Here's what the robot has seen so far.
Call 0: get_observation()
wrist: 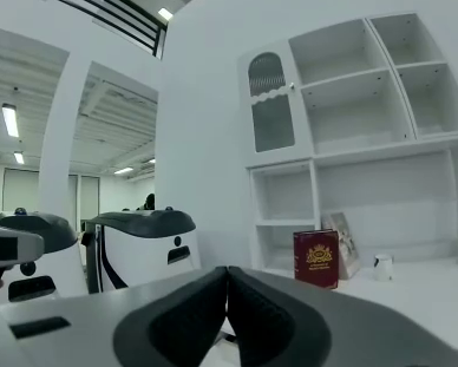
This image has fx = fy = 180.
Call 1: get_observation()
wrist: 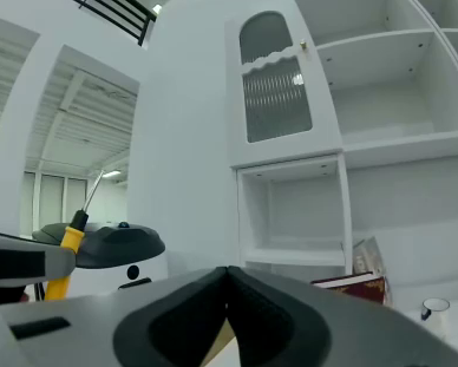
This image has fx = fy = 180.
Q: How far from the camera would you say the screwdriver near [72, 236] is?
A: 0.5 ft
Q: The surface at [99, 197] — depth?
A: 18.9 ft
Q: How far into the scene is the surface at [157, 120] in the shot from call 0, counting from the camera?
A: 5.9 ft
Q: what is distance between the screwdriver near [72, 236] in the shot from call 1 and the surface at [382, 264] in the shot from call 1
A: 2.6 ft
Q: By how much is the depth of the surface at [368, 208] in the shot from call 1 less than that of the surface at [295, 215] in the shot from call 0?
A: 1.4 ft
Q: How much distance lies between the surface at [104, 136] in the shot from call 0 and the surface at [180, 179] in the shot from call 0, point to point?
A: 10.3 ft
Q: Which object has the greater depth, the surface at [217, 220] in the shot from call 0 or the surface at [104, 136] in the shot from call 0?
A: the surface at [104, 136] in the shot from call 0
